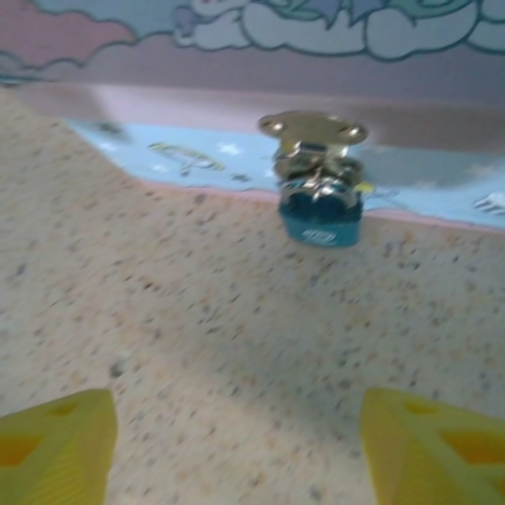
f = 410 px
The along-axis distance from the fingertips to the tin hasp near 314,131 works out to 2.2 cm.
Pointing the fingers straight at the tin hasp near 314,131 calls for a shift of 1.6 cm right and 5.8 cm up.
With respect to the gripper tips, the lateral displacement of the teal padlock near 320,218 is 2.5 cm right.
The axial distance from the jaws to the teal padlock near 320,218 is 4.5 cm.
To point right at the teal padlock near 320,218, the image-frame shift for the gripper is up.
